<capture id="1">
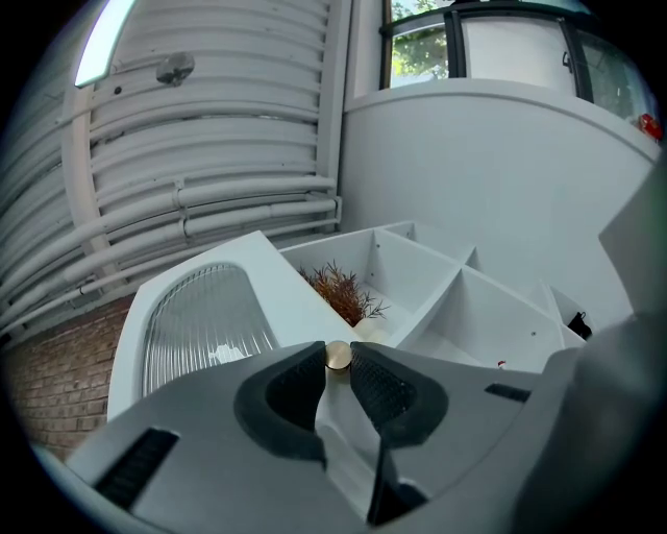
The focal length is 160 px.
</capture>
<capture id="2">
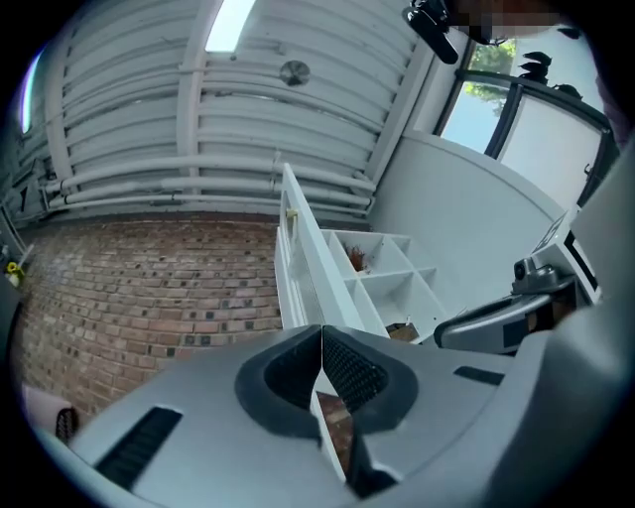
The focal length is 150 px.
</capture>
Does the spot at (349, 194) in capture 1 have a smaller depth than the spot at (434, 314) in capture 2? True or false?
False.
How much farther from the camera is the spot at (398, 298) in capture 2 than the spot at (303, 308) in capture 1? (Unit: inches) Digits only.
26.9
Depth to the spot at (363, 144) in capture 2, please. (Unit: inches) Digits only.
55.3
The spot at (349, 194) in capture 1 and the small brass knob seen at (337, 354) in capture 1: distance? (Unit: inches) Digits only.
52.1
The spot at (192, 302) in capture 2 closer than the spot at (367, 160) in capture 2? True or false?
True.
